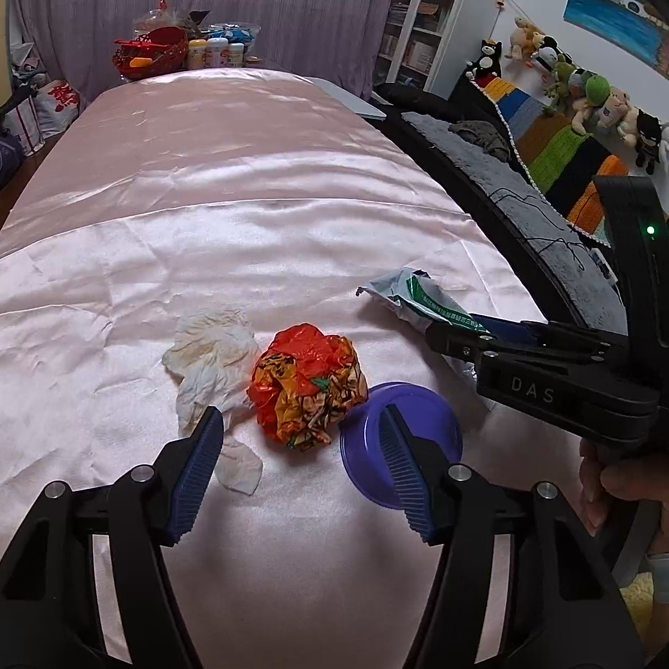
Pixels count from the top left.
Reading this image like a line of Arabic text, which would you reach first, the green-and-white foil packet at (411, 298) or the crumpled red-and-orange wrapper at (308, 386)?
the green-and-white foil packet

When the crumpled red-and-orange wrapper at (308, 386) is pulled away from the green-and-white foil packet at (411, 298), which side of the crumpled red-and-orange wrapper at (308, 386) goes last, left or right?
right

